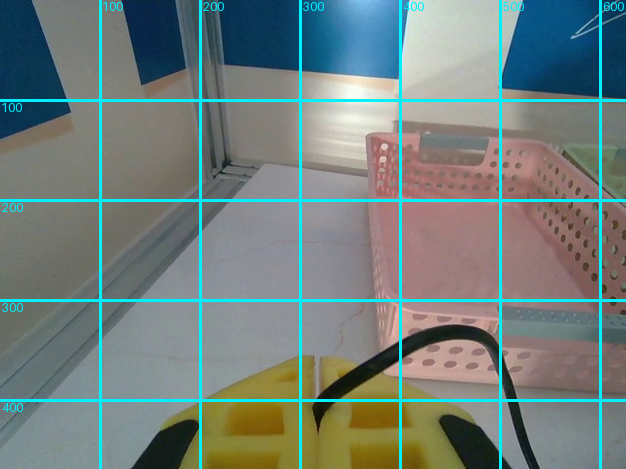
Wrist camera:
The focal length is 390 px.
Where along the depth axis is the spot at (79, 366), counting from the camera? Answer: roughly 0.280 m
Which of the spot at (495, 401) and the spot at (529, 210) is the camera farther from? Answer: the spot at (529, 210)
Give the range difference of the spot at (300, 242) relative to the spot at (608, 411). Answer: roughly 0.154 m
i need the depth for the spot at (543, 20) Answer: roughly 0.426 m
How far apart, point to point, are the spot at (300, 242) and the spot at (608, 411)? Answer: roughly 0.286 m
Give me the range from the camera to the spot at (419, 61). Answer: roughly 0.482 m
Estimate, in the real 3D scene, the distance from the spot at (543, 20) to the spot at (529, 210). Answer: roughly 0.214 m
